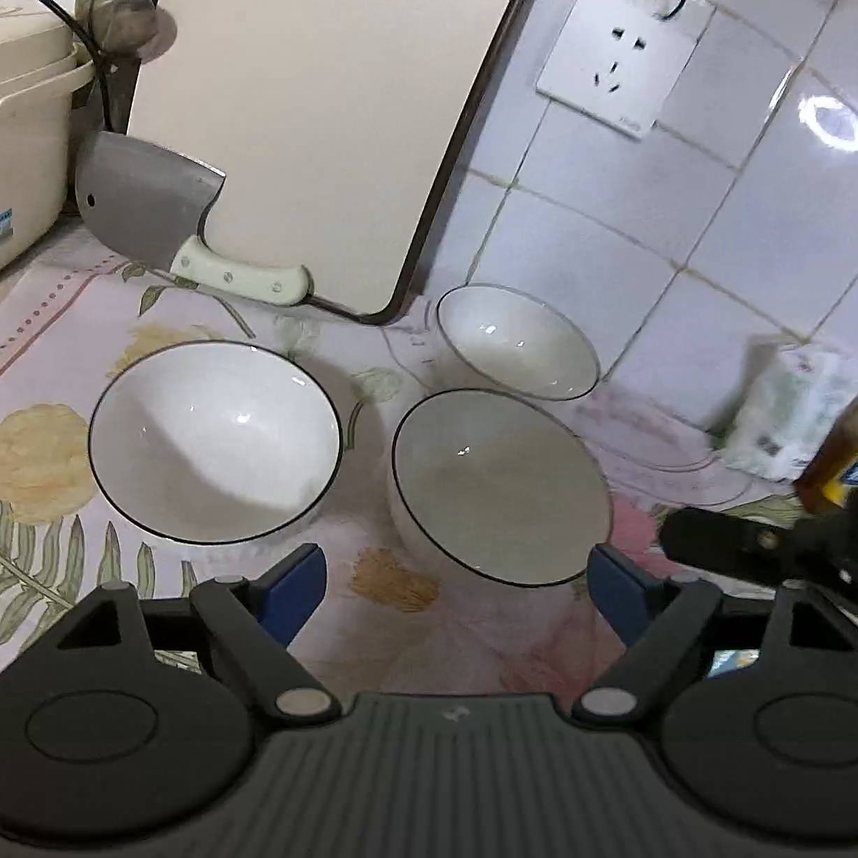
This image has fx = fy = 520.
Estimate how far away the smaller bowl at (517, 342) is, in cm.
35.6
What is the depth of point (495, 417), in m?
0.30
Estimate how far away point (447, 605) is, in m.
0.26
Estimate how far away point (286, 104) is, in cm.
30.1
